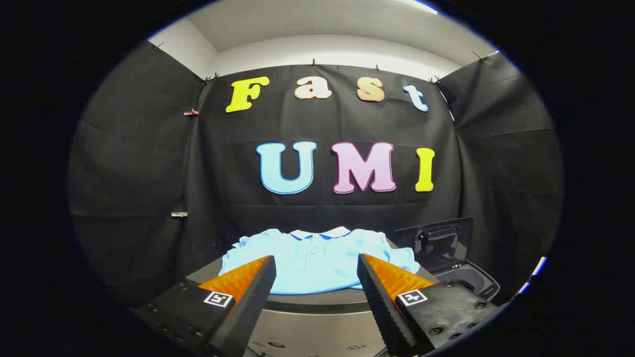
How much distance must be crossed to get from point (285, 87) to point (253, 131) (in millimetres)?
401

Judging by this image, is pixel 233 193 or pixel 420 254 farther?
pixel 233 193

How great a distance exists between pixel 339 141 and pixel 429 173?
2.016ft

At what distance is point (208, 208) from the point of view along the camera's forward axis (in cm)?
88.9

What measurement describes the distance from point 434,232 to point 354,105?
2.933 ft

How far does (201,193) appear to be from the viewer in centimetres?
87.2

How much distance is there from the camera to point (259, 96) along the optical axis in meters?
0.944

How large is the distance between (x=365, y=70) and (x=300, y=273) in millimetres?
1358

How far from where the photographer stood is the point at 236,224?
2.959ft

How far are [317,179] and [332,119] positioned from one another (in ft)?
1.370

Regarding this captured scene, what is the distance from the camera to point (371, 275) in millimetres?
98

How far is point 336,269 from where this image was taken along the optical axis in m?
0.230

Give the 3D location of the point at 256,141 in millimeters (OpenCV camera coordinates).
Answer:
(-351, -248, 928)

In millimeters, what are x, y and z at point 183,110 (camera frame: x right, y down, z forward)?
(-876, -539, 777)

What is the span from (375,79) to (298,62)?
0.570m

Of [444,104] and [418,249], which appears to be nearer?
[418,249]

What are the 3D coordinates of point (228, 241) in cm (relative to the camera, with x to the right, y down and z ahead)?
(-55.5, 43.6, 89.6)

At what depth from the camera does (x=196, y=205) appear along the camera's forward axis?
0.846m

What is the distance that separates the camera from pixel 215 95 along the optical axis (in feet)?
3.044

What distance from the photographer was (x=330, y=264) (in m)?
0.249
